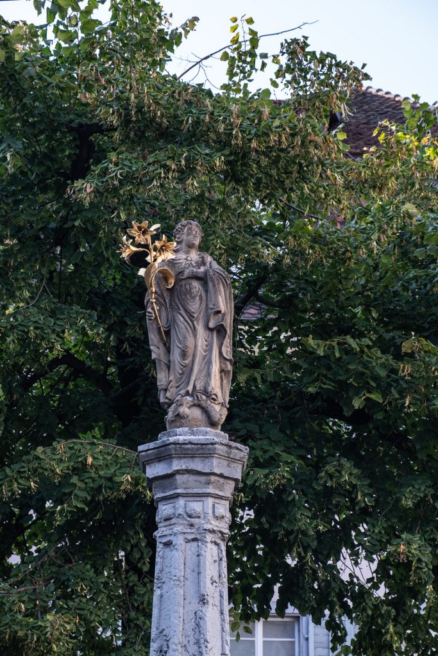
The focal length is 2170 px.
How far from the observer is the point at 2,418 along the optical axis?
21.6m

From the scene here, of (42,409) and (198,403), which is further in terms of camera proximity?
(42,409)

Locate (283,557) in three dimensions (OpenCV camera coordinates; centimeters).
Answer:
(64, 229, 2164)

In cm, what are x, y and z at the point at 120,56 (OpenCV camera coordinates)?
(-98, -270, 2164)

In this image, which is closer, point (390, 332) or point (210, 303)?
point (210, 303)

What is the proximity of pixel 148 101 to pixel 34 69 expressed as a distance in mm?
1437

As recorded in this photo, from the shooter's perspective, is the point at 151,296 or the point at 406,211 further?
the point at 406,211

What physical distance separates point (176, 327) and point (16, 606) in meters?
4.33

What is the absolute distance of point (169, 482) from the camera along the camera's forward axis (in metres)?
14.9

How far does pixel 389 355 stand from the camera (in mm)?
21172

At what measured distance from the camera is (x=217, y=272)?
16.3 m

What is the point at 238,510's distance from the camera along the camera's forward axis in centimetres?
2283

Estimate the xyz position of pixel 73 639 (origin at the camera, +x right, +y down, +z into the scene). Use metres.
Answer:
(-1.31, 2.81, 19.58)

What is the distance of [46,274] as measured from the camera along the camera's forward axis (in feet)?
74.7

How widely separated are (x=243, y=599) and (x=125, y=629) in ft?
8.48

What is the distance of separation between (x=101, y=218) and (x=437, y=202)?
3.95 metres

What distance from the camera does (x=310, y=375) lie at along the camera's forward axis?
21812mm

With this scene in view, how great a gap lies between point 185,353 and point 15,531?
8.43 meters

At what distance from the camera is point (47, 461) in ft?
65.3

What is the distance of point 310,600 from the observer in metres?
20.9

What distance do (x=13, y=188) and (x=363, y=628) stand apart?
5780mm
